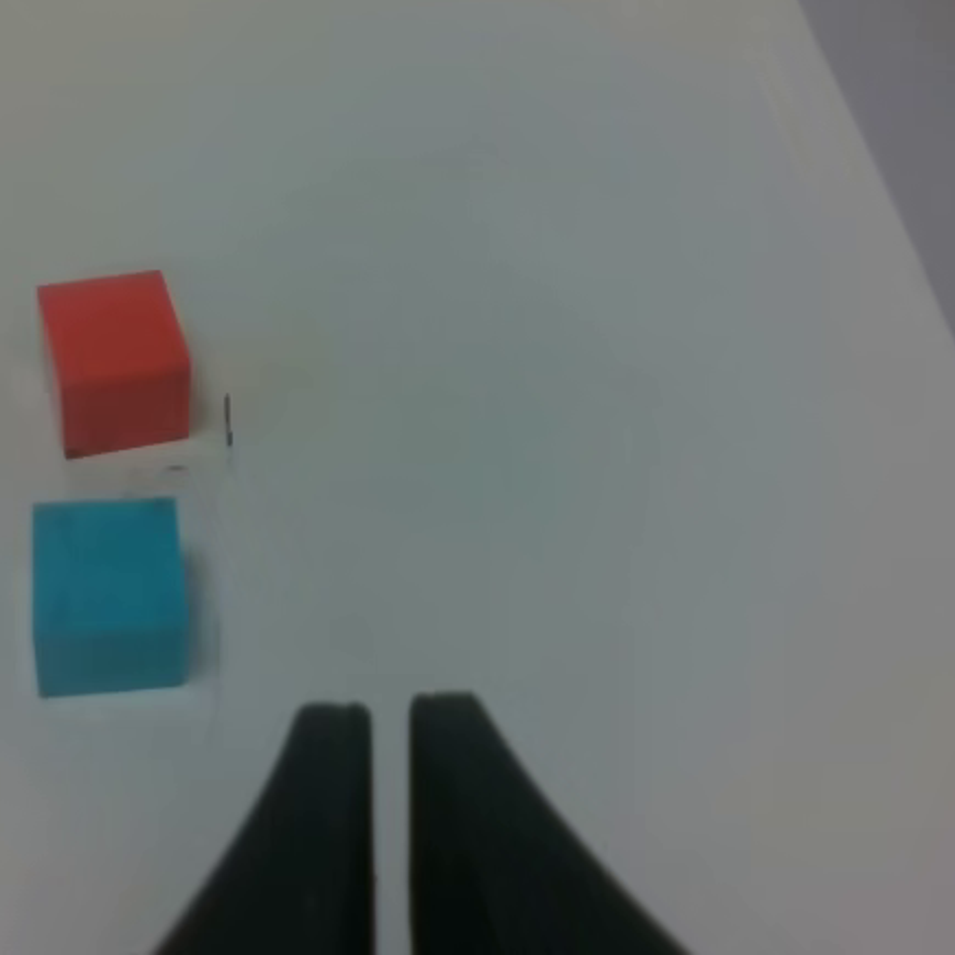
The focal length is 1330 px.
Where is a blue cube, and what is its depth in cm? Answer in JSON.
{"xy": [113, 624], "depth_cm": 35.5}
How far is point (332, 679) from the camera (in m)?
0.391
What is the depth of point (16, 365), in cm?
44.7
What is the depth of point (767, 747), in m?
0.397
